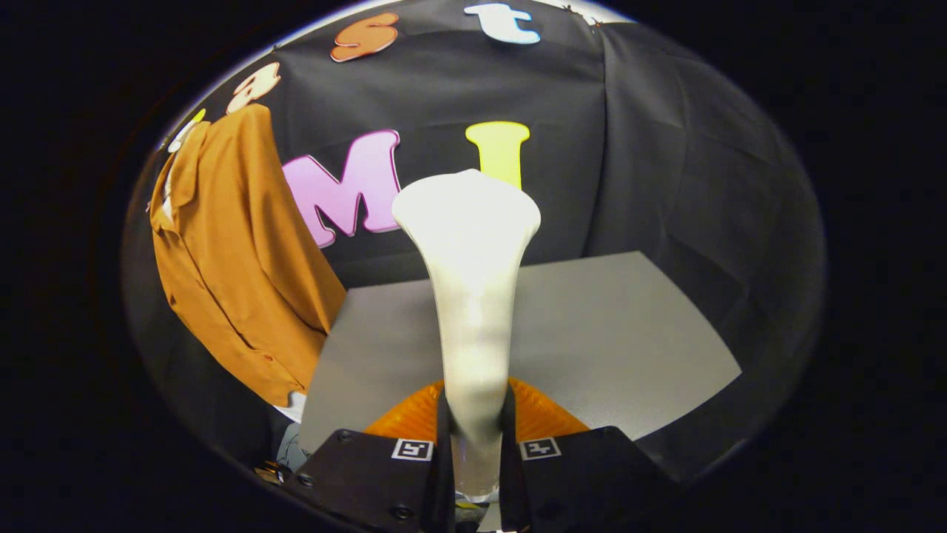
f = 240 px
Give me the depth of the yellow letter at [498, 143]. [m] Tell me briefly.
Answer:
0.553 m.
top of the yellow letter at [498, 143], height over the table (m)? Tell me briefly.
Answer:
Its top is 0.258 m up.
